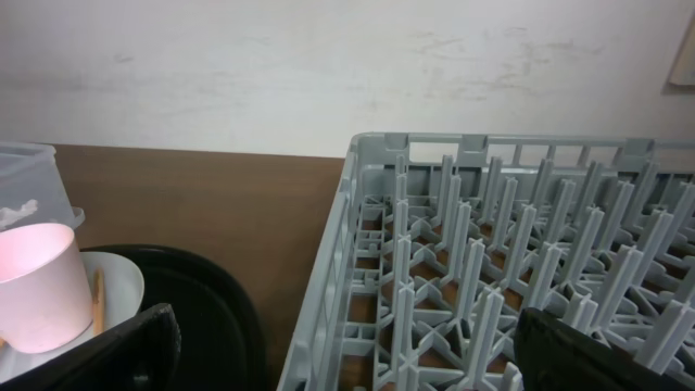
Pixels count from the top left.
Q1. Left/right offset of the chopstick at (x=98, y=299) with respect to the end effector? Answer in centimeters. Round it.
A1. Estimate: 22 cm left.

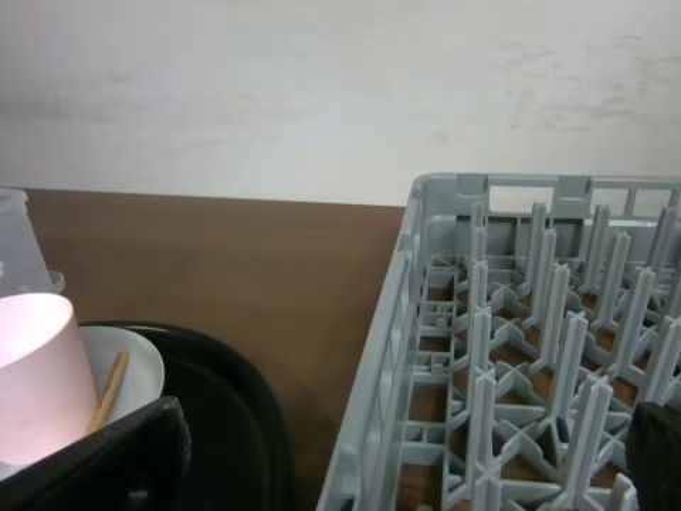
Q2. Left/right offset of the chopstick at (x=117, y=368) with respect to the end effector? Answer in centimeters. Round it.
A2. Estimate: 21 cm left.

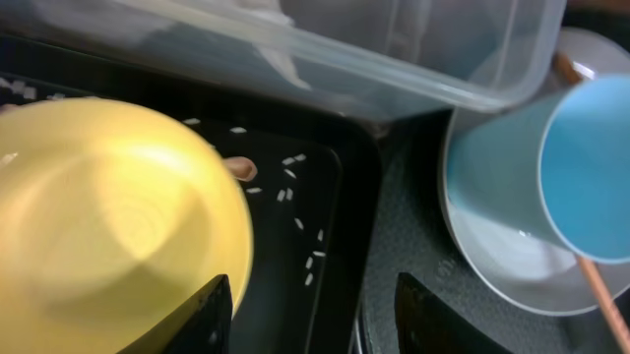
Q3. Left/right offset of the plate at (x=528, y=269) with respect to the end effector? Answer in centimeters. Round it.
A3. Estimate: 15 cm right.

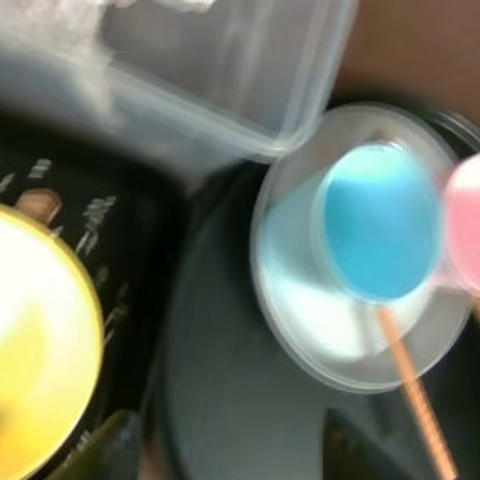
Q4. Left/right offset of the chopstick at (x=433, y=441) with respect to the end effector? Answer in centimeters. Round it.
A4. Estimate: 14 cm right.

